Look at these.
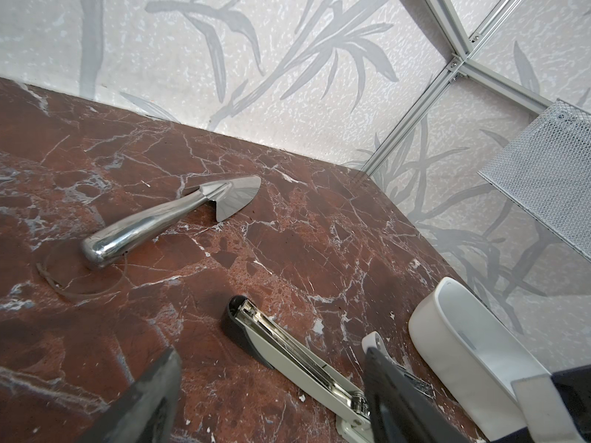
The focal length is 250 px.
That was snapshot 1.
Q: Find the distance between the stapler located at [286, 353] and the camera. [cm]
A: Close to 21.5 cm.
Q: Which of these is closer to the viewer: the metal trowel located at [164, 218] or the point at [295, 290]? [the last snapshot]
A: The metal trowel located at [164, 218] is in front.
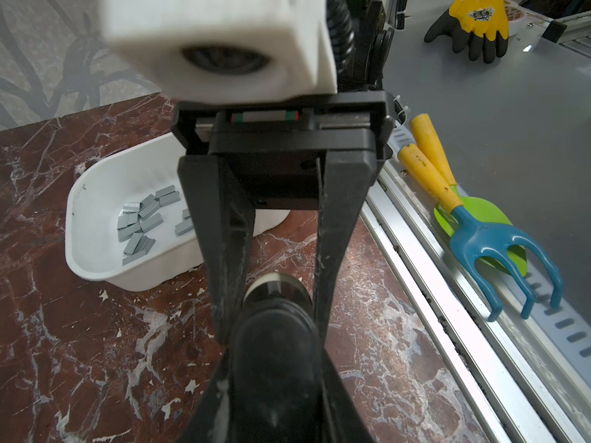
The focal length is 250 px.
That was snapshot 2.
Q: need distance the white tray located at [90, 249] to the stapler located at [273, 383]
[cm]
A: About 27.4 cm, straight-line.
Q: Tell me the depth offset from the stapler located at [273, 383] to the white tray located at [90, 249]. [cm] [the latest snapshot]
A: by 17.6 cm
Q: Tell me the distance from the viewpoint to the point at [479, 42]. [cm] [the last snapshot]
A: Roughly 47.4 cm from the viewpoint.
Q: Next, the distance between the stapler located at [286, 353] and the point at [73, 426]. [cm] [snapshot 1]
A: 14.6 cm
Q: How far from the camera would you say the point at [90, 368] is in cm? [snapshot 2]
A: Close to 22.4 cm.
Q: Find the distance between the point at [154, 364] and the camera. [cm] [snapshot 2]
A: Around 22.6 cm.
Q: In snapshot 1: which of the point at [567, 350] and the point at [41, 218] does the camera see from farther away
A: The point at [567, 350] is more distant.
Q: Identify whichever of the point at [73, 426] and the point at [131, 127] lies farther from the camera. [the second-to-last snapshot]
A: I think the point at [131, 127].
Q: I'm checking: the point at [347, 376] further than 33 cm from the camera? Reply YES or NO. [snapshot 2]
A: NO
